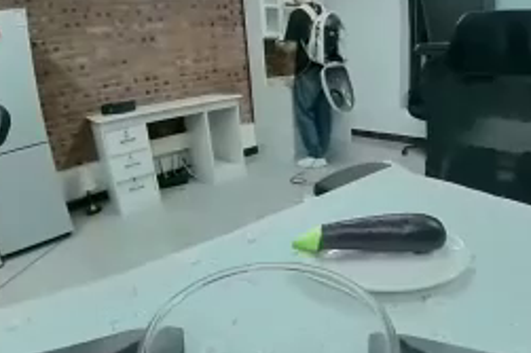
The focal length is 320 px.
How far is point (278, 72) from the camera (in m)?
3.458
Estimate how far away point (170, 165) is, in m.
2.868
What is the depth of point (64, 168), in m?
2.406
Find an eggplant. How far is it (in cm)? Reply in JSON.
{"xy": [396, 233], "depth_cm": 31.9}
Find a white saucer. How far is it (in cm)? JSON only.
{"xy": [373, 271], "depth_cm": 30.5}
